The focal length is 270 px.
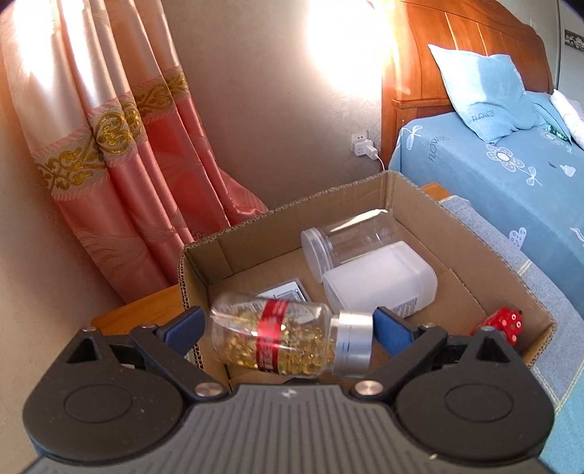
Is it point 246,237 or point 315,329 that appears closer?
point 315,329

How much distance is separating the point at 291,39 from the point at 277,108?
26.0 cm

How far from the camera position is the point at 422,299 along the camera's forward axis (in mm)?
205

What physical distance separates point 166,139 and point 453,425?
21.26 inches

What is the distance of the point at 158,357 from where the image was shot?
0.071 m

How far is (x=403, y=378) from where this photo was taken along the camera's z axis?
0.063 m

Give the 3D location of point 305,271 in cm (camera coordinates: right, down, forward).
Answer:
(1.8, 2.8, 28.7)

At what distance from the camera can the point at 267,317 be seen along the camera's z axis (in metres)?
0.136

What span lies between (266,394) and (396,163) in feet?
3.355

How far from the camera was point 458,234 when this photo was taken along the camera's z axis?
0.732ft

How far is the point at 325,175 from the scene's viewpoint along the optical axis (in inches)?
44.14

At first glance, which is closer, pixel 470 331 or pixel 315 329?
pixel 315 329

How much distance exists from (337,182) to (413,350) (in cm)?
114.9

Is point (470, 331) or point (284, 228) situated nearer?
point (470, 331)

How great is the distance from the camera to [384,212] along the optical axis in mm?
261

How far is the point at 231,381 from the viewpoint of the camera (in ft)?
0.666

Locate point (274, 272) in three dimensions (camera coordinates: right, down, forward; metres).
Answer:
(-0.015, 0.029, 0.292)

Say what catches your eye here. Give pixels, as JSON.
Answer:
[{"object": "flat grey printed packet", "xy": [283, 292]}]
